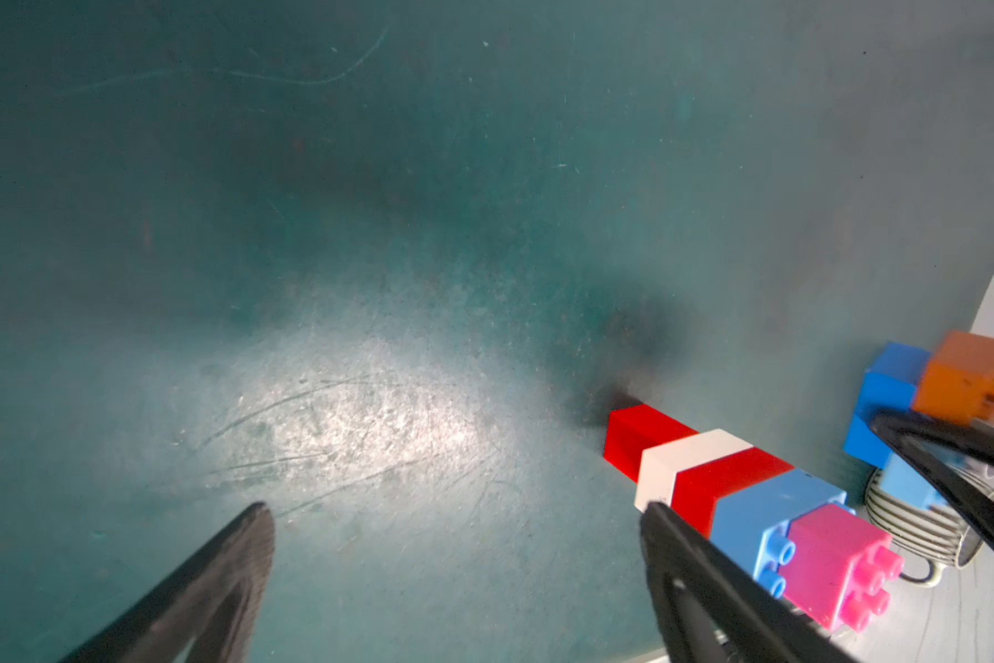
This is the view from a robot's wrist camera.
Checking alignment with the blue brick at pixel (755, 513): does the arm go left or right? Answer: For the blue brick at pixel (755, 513), it's right.
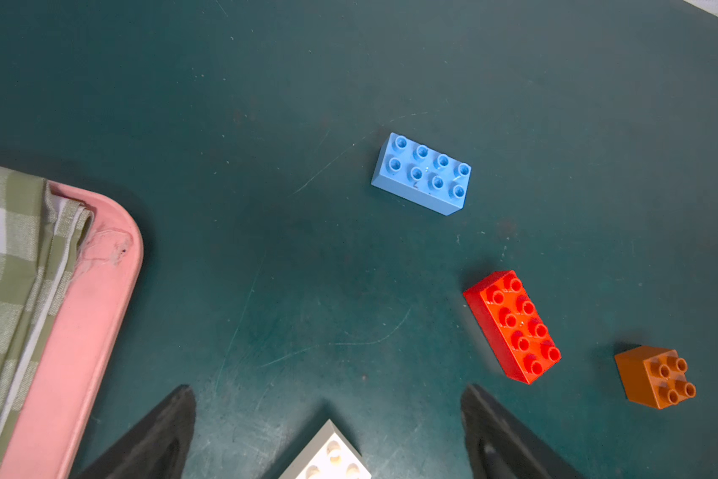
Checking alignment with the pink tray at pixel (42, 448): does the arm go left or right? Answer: For the pink tray at pixel (42, 448), it's left.
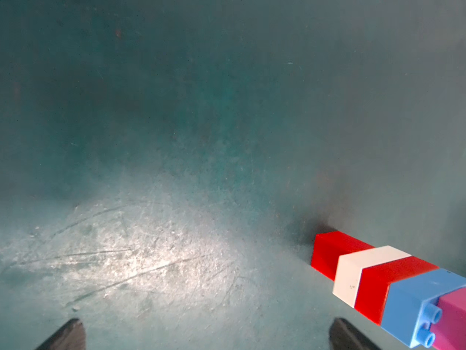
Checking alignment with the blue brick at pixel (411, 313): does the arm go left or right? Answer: For the blue brick at pixel (411, 313), it's right.
